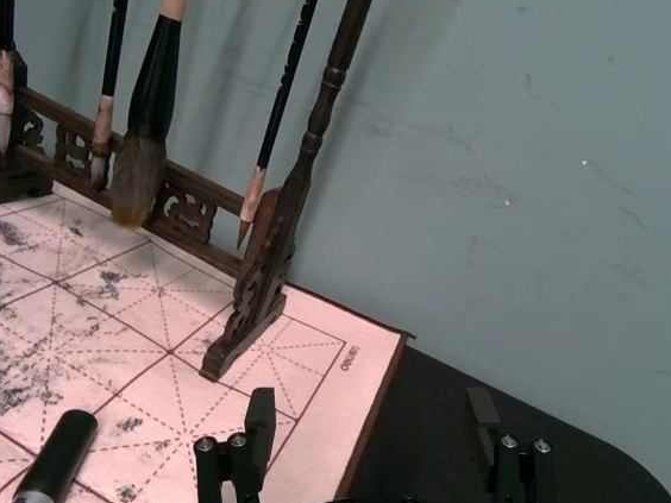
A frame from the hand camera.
Depth to the spot at pixel [0, 143], please. Tell me briefly. Answer: The z-distance from the camera to the spot at pixel [0, 143] is 35.9 cm.
what depth is the spot at pixel [174, 45] at
Tell me briefly. Answer: From the viewpoint of this photo, the spot at pixel [174, 45] is 28.5 cm away.
How far back from the lens is the spot at pixel [88, 457]? Tell me briefly. Answer: Seen from the camera, the spot at pixel [88, 457] lies at a depth of 24.4 cm.
